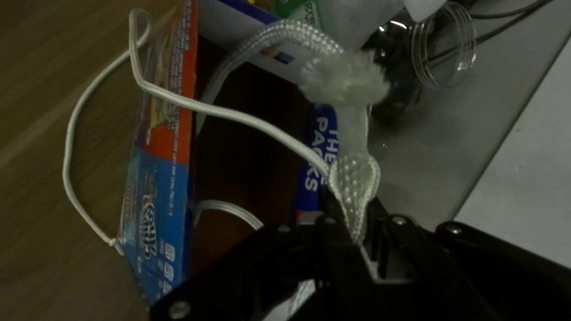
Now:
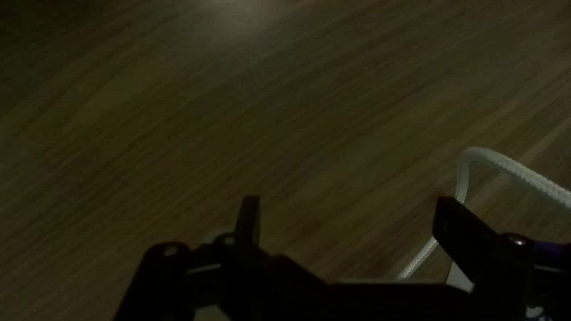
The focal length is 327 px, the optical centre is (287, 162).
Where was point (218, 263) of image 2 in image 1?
on the gripper
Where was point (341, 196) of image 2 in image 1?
[67, 17]
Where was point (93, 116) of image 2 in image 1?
out of view
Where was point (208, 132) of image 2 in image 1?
out of view
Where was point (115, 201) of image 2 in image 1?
out of view
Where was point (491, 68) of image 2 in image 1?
out of view
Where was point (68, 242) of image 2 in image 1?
out of view
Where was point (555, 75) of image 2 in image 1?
out of view
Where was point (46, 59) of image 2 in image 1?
out of view
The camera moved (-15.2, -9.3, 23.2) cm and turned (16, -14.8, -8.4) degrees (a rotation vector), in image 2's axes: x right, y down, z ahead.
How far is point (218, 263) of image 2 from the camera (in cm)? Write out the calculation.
In image 1: it moves with the camera, so can't triangulate
Estimated depth ≈ 10.9 cm
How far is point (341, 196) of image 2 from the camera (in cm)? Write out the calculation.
In image 1: (67, 17)
Lens distortion: small
Without the rotation = (67, 17) rotated by (-16, 14.8, 8.4) degrees = (198, 108)
Disparity in x = 198 − 341 = -143 px
Pixels from centre = 198 − 287 = -89 px
Depth = (focal length × move right − pixels from centre × move ahead) / disparity = (327 × (-15.2) − (-89) × 23.2) / (-143) = (-4970.4 − (-2064.8)) / (-143) = -2905.6 / (-143) = 20.3 cm
